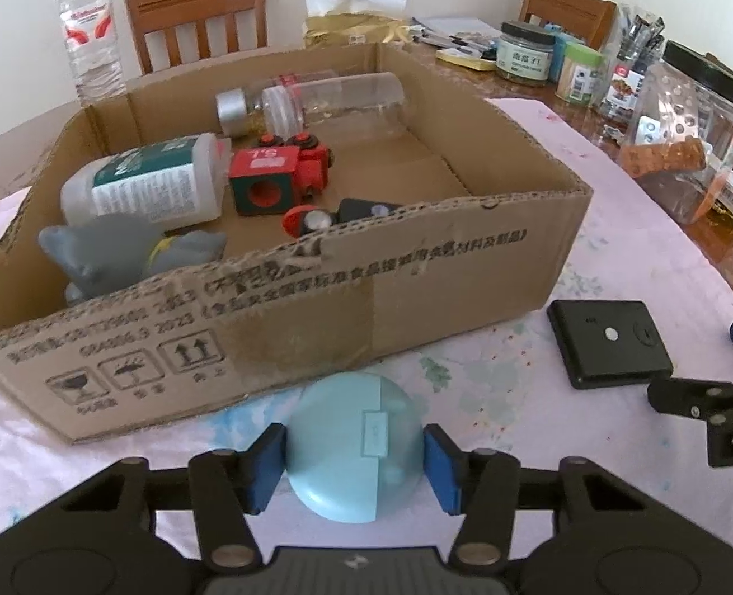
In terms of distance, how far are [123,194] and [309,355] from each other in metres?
0.12

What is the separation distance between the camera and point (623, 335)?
0.610ft

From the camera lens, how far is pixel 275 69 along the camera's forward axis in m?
0.29

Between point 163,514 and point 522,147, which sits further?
point 522,147

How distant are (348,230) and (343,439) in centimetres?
6.7

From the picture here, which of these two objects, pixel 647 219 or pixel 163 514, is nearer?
pixel 163 514

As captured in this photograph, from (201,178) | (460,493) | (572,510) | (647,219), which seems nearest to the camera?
(572,510)

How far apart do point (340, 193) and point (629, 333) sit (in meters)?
0.18

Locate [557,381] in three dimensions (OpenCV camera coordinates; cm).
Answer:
(9.0, 3.8, 17.9)

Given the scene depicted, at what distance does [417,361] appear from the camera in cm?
18.5

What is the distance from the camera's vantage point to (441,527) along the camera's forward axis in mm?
137

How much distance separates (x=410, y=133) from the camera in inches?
11.57

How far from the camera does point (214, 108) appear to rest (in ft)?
0.96

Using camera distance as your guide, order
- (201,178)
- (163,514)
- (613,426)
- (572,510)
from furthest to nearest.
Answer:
(201,178) → (613,426) → (163,514) → (572,510)

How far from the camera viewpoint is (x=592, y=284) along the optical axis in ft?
0.72

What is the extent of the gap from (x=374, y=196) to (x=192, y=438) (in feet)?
0.53

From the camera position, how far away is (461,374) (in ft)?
0.59

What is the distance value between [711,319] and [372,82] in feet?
0.91

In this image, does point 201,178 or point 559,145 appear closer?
point 201,178

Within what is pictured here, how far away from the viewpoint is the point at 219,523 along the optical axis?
65mm

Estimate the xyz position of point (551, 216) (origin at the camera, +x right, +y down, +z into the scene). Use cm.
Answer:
(7.0, -3.2, 14.5)

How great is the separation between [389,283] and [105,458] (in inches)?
5.50

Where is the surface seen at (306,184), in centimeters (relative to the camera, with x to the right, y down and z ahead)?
(-3.1, -6.0, 21.3)
